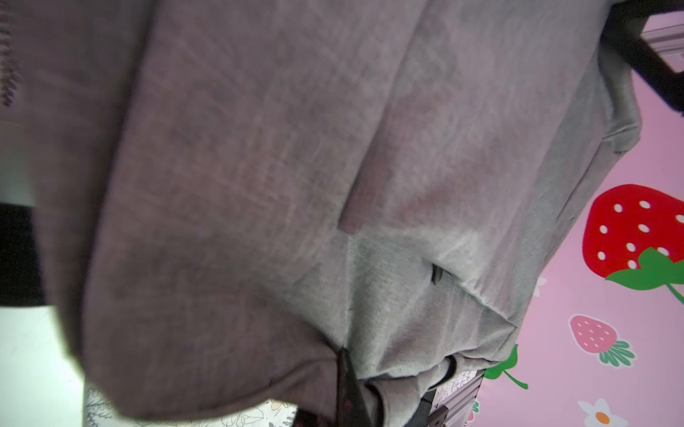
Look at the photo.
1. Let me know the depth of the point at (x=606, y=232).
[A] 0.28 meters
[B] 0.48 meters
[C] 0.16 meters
[B]
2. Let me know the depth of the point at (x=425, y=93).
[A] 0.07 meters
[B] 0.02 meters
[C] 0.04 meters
[A]
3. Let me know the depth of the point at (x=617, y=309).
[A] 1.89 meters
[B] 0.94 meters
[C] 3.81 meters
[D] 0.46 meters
[D]
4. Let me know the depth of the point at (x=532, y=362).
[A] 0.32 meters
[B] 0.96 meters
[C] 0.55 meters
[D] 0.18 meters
[C]
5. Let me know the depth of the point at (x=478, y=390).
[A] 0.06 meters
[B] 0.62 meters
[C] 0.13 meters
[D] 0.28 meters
[B]
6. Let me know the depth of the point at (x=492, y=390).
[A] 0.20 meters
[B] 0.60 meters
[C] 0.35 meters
[B]
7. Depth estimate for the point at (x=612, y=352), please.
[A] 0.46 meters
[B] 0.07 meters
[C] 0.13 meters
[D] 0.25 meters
[A]
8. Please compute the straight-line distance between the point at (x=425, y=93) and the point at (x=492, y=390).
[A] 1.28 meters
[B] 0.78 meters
[B]
